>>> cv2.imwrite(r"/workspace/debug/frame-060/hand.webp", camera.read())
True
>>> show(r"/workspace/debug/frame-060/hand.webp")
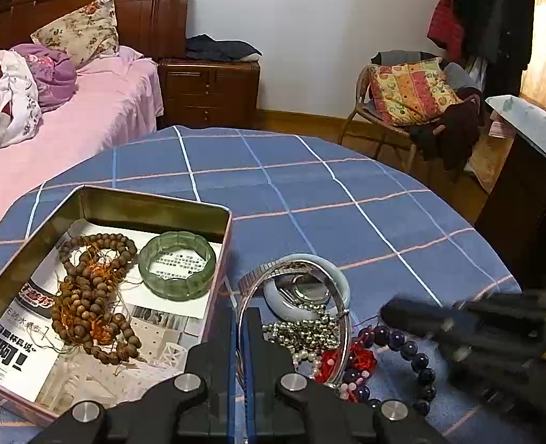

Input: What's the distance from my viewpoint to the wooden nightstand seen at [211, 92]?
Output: approx. 1.63 m
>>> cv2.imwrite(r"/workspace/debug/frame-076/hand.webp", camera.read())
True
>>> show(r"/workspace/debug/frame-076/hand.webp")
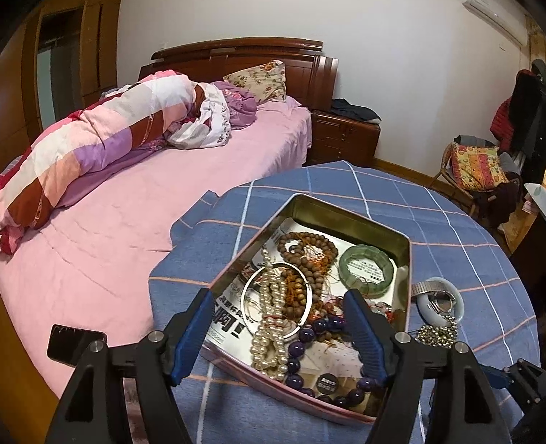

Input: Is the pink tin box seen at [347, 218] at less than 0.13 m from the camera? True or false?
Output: false
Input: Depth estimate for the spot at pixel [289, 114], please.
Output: approx. 1.37 m
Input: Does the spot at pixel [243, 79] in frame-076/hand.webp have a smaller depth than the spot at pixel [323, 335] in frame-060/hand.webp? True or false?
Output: false
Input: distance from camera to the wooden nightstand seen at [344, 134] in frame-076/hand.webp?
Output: approx. 1.53 m
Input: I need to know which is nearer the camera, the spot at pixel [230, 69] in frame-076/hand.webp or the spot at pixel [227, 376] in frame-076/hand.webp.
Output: the spot at pixel [227, 376] in frame-076/hand.webp
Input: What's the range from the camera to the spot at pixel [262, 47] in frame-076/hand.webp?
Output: approx. 1.46 m
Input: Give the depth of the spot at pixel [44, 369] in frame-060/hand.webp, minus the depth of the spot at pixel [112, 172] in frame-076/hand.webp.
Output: -0.48 m
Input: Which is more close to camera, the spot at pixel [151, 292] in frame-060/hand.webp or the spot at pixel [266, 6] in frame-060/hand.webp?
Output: the spot at pixel [151, 292] in frame-060/hand.webp
